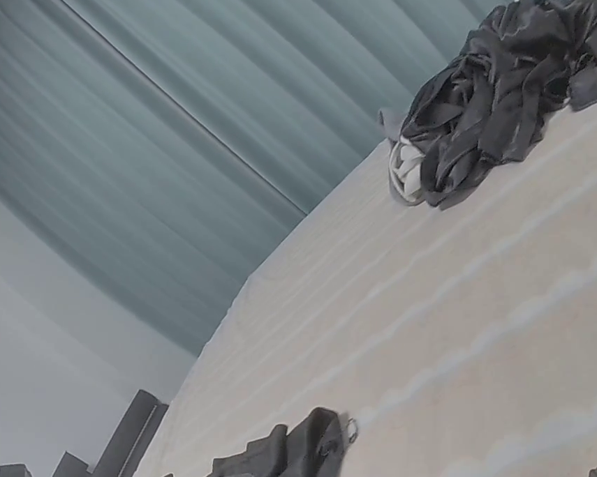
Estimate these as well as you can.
Let me know the depth of point [199, 309]. Answer in a sentence. The depth is 256 centimetres.
Is point [107, 435] nearer the camera than point [443, 222], or is it the reverse? Answer in a sentence. Pretty sure it's point [443, 222].
what is distance of point [101, 263] to the camera
Tell me briefly. Approximately 259 centimetres.
I'd like the distance from the camera to point [593, 268]. Tell me briefly. Estimated at 15 centimetres.
Estimate how far from the lens point [145, 91] is. Answer in a sentence. It's about 185 centimetres away.
